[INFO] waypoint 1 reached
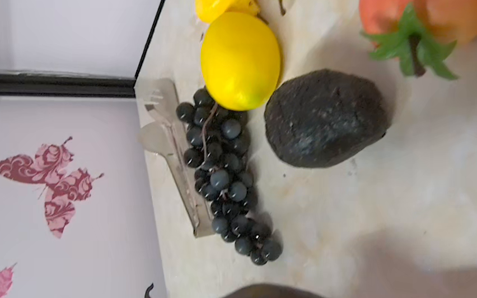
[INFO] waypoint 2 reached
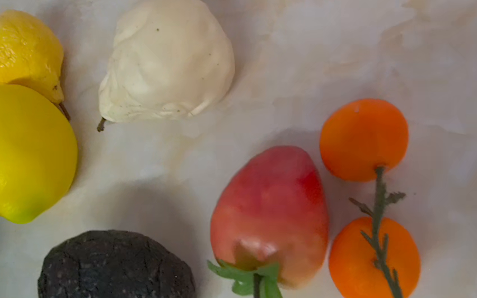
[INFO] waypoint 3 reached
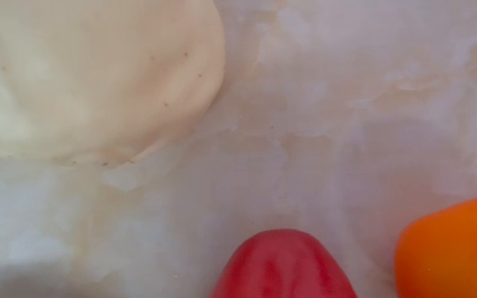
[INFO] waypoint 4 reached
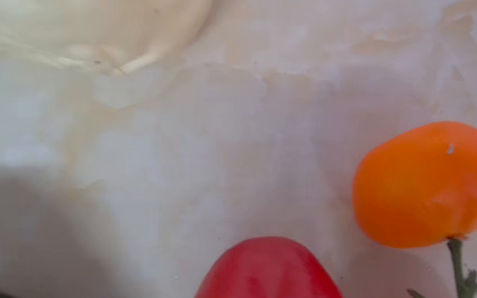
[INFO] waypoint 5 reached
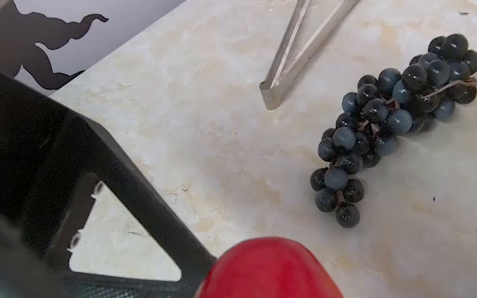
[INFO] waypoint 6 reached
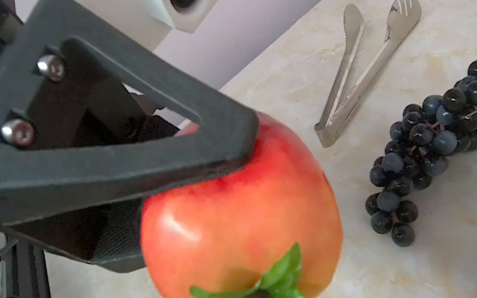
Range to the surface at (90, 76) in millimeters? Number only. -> 130
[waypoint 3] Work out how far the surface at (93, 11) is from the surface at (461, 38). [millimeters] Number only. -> 121
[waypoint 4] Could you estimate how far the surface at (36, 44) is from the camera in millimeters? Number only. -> 110
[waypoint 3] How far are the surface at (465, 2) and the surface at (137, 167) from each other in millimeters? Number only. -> 130
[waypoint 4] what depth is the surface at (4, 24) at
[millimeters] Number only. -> 104
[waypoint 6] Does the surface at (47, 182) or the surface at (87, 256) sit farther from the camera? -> surface at (87, 256)
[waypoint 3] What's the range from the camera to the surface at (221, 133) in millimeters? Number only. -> 135
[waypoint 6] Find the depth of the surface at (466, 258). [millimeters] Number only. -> 263
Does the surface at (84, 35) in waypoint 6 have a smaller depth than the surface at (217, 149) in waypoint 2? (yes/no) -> yes
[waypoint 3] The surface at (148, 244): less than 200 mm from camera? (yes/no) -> yes
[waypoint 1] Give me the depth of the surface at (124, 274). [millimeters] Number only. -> 752
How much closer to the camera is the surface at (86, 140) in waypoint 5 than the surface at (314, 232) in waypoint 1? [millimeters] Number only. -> 157
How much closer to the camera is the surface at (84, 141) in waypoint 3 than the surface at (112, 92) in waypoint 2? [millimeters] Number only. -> 135
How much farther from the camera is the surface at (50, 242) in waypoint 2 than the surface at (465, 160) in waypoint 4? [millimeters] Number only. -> 175
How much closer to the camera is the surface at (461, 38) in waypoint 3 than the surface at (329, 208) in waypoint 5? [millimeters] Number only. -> 156
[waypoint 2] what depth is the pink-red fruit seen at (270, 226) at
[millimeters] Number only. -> 166
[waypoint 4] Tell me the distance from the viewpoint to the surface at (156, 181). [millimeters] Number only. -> 141
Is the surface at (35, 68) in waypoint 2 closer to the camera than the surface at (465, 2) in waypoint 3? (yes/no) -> no
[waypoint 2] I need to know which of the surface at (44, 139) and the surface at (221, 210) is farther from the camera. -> surface at (44, 139)
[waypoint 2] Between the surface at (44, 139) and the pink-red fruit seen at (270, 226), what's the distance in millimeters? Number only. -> 159
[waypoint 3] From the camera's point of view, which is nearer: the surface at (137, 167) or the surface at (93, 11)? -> surface at (93, 11)
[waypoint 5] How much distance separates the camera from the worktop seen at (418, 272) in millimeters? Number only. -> 247
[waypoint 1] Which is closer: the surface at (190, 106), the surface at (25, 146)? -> surface at (190, 106)
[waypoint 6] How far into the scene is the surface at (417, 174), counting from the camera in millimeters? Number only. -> 309
